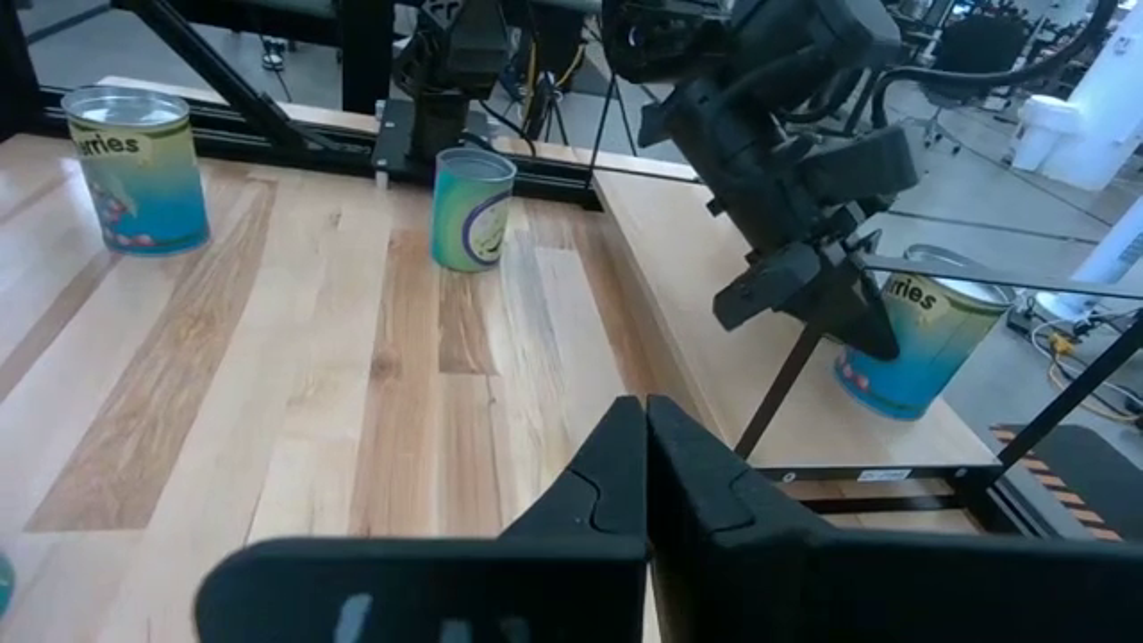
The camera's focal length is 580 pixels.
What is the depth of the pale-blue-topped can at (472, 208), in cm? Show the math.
Real size ≈ 10.4 cm
Endpoints: (467, 271), (477, 150)
Size in pixels = sqrt((477 - 467)^2 + (271 - 150)^2) = 121 px
Distance = focal length * real size / size in pixels = 580 * 10.4 / 121 = 49.9 cm
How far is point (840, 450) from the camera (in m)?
0.351
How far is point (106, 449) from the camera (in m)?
0.293
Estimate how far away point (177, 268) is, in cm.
41.7
